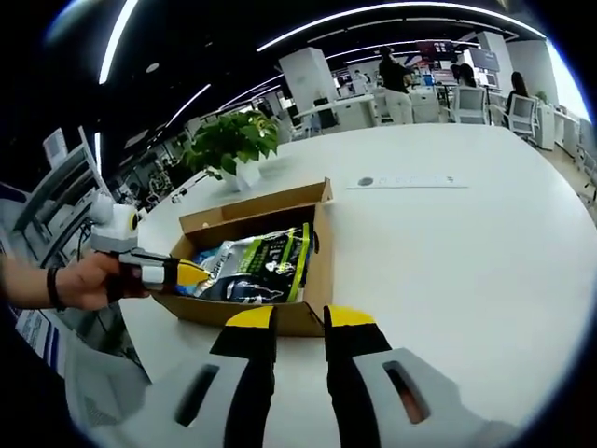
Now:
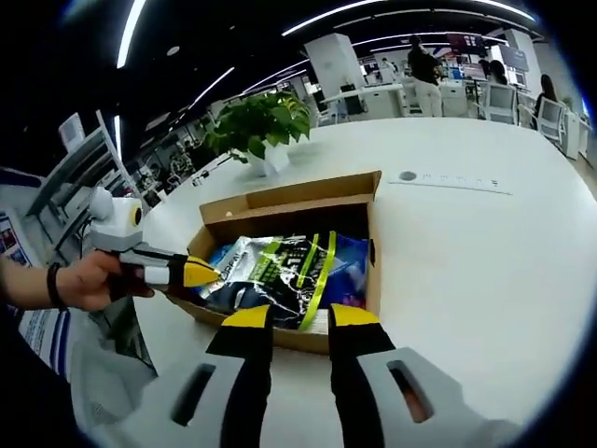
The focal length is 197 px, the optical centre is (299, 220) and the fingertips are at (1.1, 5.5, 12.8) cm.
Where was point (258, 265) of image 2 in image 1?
[244, 260]
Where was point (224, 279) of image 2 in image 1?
[213, 278]
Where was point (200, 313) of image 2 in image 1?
[189, 309]
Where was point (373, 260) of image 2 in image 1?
[320, 250]
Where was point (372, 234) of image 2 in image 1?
[317, 230]
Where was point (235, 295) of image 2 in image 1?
[225, 289]
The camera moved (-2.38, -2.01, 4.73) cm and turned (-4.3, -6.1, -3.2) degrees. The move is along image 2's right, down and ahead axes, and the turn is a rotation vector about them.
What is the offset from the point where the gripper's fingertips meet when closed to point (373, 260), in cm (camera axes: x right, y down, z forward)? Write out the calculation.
Same point in image 1: (320, 250)
Lens distortion: too large to triangulate
Depth by eye ≈ 17.3 cm
Right of the camera ≈ 7.0 cm
Down from the camera ≈ 3.8 cm
Offset = (right, down, depth) - fingertips = (7.0, 3.8, 17.3) - (1.1, 5.5, 12.8) = (5.9, -1.7, 4.5) cm
Would closing now pinch that exact spot? no
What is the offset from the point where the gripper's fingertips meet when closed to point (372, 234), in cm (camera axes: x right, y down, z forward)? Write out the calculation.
Same point in image 1: (317, 230)
Lens distortion: too large to triangulate
Depth by eye ≈ 17.9 cm
Right of the camera ≈ 7.0 cm
Down from the camera ≈ 1.4 cm
Offset = (right, down, depth) - fingertips = (7.0, 1.4, 17.9) - (1.1, 5.5, 12.8) = (5.9, -4.1, 5.1) cm
Would closing now pinch that exact spot? no
